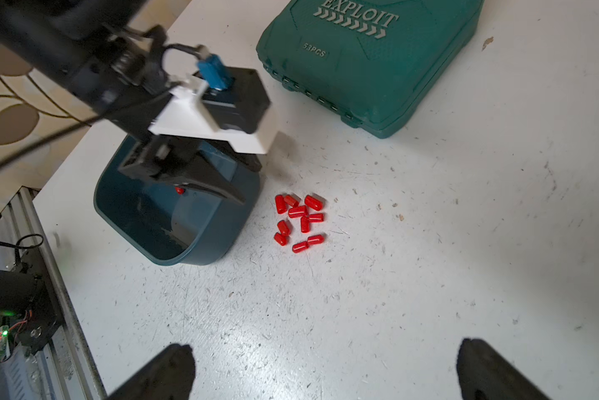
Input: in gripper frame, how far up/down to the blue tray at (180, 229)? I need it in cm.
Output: 12.7 cm down
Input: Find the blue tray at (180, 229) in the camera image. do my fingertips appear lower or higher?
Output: lower
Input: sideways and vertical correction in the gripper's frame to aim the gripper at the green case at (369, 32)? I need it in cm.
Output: 5.6 cm to the right; 10.6 cm up
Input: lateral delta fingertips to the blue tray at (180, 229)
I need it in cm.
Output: 20.2 cm to the left
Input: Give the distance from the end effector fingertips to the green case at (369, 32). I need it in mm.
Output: 334 mm
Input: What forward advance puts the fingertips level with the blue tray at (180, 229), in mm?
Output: 281 mm
